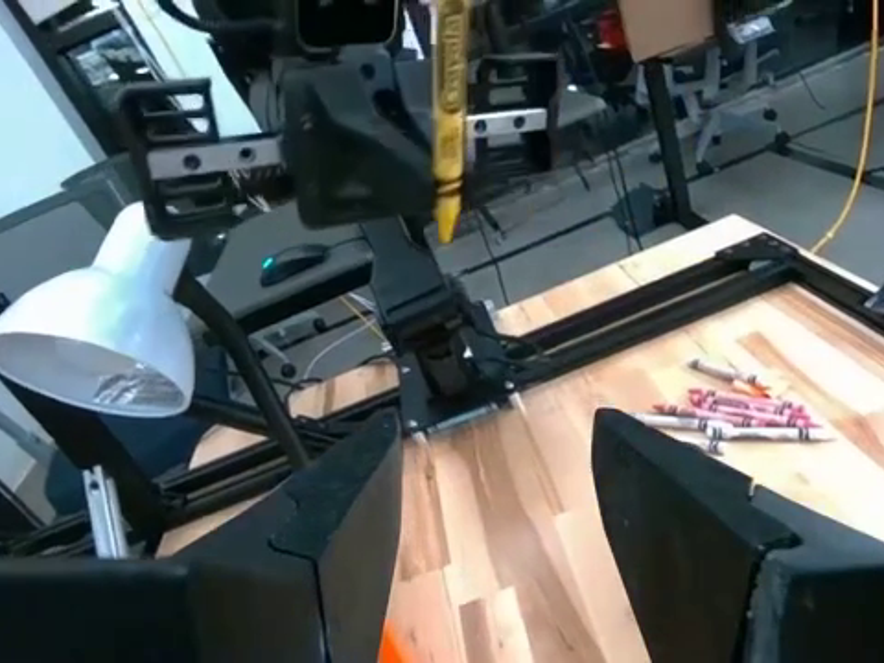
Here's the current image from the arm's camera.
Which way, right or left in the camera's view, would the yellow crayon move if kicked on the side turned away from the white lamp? left
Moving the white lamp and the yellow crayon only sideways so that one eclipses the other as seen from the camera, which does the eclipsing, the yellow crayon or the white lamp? the yellow crayon
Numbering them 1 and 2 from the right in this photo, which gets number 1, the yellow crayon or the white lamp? the yellow crayon
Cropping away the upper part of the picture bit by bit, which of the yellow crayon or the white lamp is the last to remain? the white lamp
